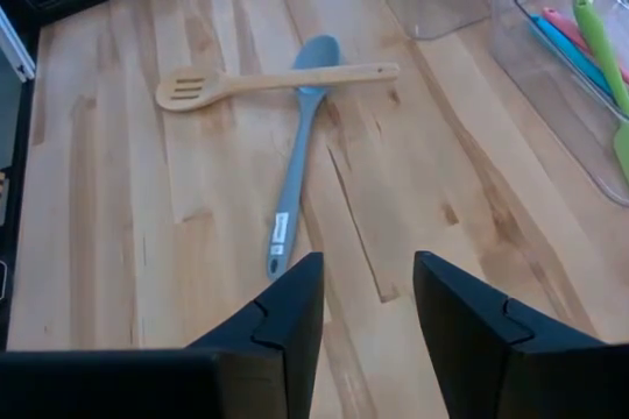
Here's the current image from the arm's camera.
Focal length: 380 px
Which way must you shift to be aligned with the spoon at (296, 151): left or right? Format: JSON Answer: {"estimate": "left"}
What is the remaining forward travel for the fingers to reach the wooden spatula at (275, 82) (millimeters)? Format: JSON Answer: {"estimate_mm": 335}
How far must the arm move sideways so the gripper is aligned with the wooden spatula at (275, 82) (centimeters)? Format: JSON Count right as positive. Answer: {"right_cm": -8.1}
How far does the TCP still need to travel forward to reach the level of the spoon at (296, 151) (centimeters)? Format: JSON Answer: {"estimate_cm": 27.8}
